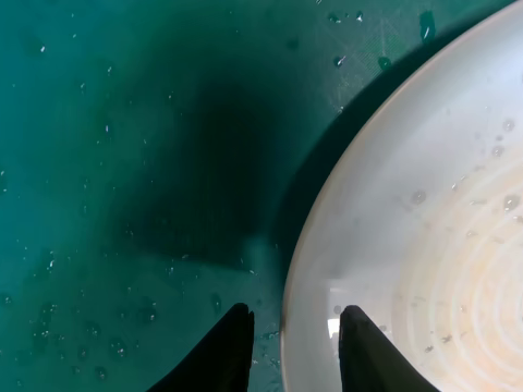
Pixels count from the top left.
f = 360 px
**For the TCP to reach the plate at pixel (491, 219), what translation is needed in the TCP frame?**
Looks like 57 millimeters to the right, 22 millimeters up and 18 millimeters forward.

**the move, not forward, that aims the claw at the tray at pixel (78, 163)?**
The offset is 63 millimeters to the left and 36 millimeters up.

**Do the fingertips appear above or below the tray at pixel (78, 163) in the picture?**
The fingertips appear below the tray at pixel (78, 163) in the picture.

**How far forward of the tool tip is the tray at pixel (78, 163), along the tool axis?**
Roughly 25 millimeters.

